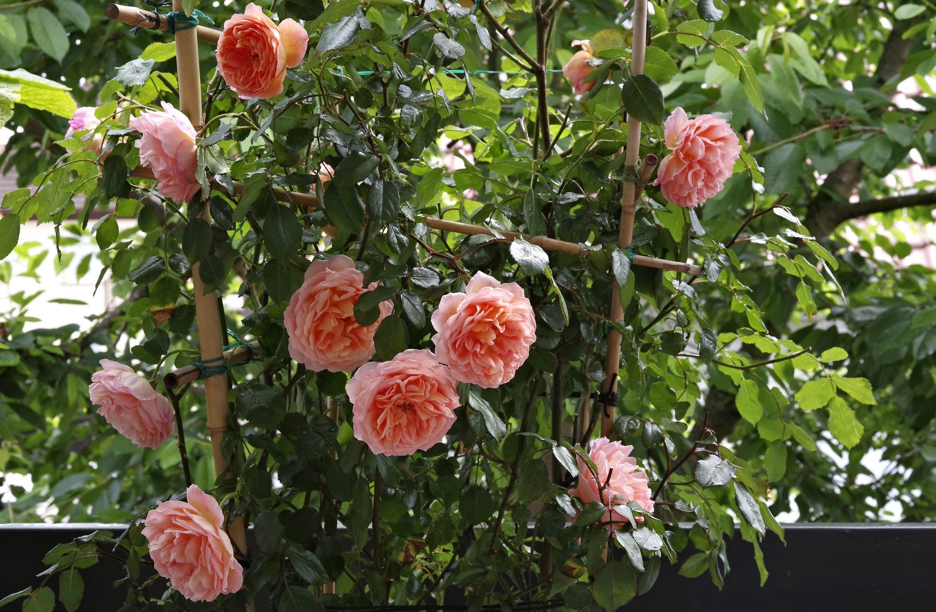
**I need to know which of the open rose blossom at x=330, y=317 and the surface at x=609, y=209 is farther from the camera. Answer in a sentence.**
The surface at x=609, y=209 is farther.

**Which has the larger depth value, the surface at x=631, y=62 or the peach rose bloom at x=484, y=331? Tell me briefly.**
Farther: the surface at x=631, y=62

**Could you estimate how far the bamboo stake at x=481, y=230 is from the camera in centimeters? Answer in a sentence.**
Its depth is about 109.2 cm.

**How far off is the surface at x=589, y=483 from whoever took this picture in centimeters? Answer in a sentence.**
I'd say 108.9 cm.

